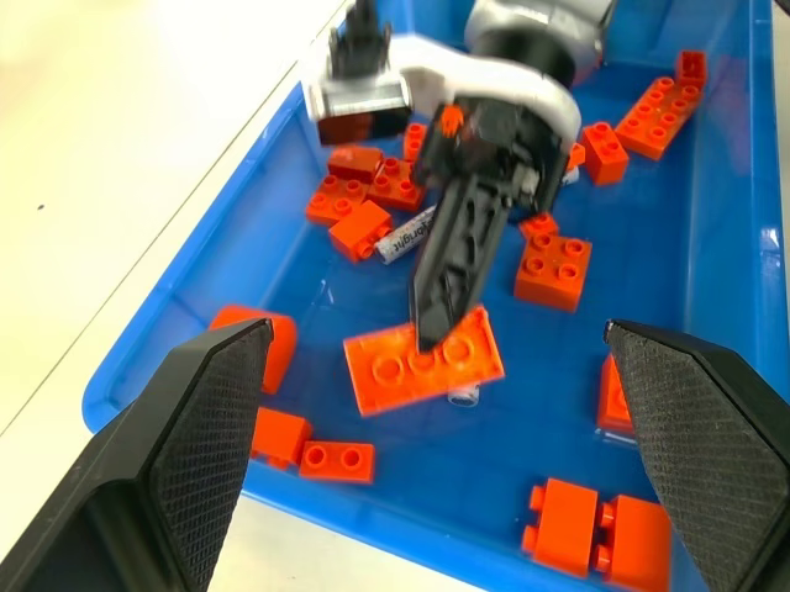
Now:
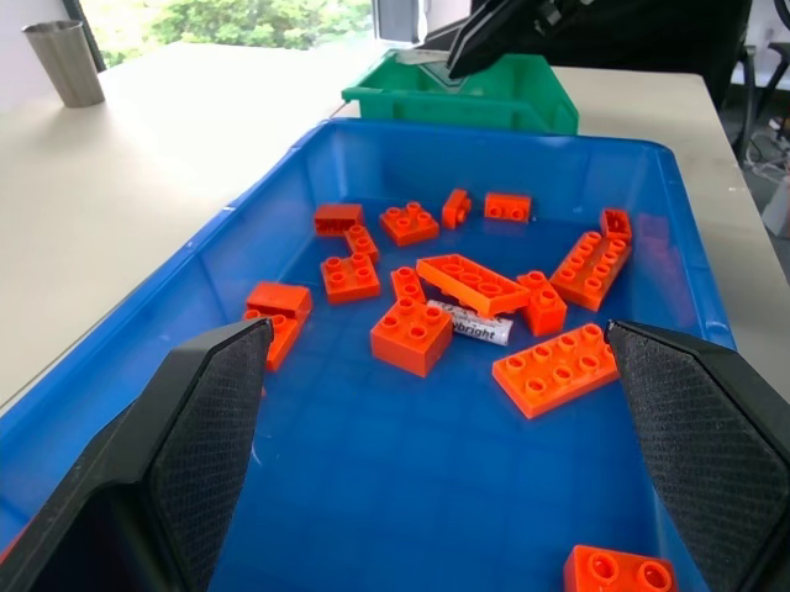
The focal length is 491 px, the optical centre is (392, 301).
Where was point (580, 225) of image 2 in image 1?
[654, 69]
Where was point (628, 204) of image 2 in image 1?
[711, 42]
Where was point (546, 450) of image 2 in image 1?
[596, 285]
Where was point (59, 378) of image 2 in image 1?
[205, 225]
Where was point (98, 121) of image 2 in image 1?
out of view
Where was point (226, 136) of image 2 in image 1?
out of view
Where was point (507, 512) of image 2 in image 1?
[559, 331]
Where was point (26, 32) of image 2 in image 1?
out of view
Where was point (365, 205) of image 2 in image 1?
hidden
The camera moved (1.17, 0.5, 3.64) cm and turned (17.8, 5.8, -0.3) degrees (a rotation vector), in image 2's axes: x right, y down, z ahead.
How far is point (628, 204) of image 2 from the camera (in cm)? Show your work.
In image 1: (711, 42)
Lens distortion: too large to triangulate
Depth ≈ 31.1 cm
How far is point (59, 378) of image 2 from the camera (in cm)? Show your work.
In image 1: (205, 225)
Lens distortion: small
Corrected for the turn = (205, 225) rotated by (-17.8, -5.8, 0.3) degrees = (145, 378)
Parallax in x = 145 - 59 = 86 px
Pixels from centre = 145 - 392 = -247 px
Depth = (focal length × move right - pixels from centre × move ahead) / parallax = (491 × 1.17 - (-247) × 3.64) / 86 = (574.47 - (-899.08)) / 86 = 1473.55 / 86 = 17.1 cm
